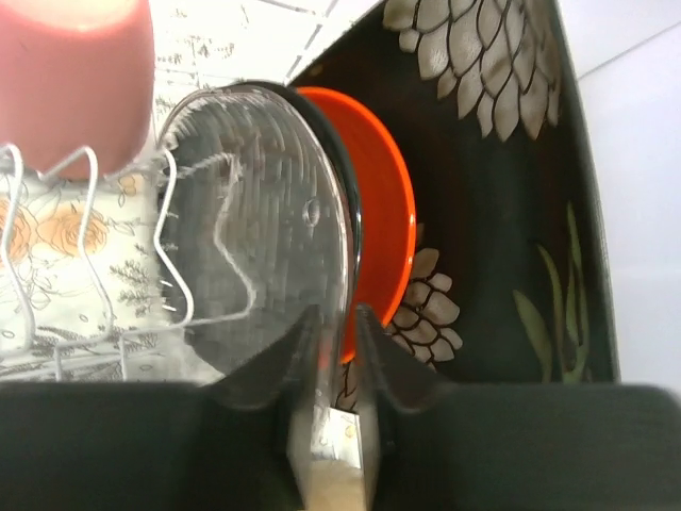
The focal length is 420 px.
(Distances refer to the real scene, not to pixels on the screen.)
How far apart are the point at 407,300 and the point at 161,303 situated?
0.15m

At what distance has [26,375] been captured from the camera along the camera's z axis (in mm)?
219

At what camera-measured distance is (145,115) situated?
0.672 feet

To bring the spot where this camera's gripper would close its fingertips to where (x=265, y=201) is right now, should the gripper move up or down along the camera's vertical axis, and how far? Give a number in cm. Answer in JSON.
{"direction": "up", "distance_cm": 4.3}

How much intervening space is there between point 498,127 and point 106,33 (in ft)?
0.49

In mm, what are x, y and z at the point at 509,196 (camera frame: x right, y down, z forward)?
(64, -24, 158)

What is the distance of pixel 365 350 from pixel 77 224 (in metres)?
0.22

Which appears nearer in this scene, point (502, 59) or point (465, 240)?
point (502, 59)

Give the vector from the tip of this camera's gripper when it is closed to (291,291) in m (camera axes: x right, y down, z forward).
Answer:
(-0.019, -0.007, 0.019)

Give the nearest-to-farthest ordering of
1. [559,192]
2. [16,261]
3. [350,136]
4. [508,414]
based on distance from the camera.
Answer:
1. [508,414]
2. [559,192]
3. [350,136]
4. [16,261]

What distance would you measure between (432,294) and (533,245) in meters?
0.06

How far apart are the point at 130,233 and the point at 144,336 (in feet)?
0.21

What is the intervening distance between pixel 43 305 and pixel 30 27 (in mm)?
150

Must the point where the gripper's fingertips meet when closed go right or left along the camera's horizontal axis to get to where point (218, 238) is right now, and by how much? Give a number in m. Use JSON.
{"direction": "left", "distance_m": 0.058}

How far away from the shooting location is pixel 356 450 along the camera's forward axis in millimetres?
309

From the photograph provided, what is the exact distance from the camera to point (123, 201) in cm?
25.4

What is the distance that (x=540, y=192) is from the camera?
14.5 cm

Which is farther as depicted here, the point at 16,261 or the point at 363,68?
the point at 16,261

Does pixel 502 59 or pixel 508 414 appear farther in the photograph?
pixel 502 59

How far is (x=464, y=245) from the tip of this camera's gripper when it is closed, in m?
0.07

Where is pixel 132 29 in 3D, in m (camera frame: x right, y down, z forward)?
(-0.079, -0.087, 0.156)

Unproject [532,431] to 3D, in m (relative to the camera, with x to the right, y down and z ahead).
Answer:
(0.015, 0.013, 0.032)

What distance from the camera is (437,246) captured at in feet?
0.63

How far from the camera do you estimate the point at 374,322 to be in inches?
4.81

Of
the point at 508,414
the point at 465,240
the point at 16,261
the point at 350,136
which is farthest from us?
the point at 16,261

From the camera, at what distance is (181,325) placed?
0.822ft

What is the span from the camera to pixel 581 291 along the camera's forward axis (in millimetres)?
133
